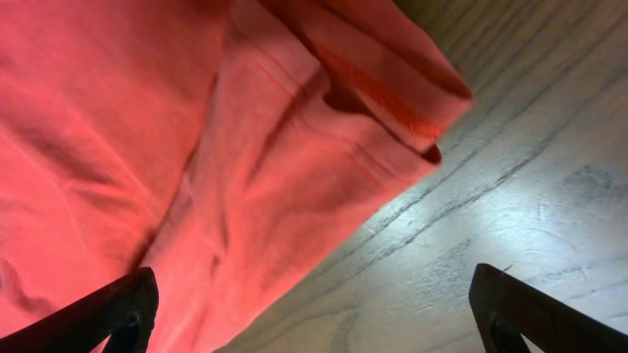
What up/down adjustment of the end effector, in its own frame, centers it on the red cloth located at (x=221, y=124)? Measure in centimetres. Up by 3.1 cm
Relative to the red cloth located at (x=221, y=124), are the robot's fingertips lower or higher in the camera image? Lower
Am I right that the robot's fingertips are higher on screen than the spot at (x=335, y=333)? Yes
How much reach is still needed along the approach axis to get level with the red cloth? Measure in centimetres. About 7.3 cm
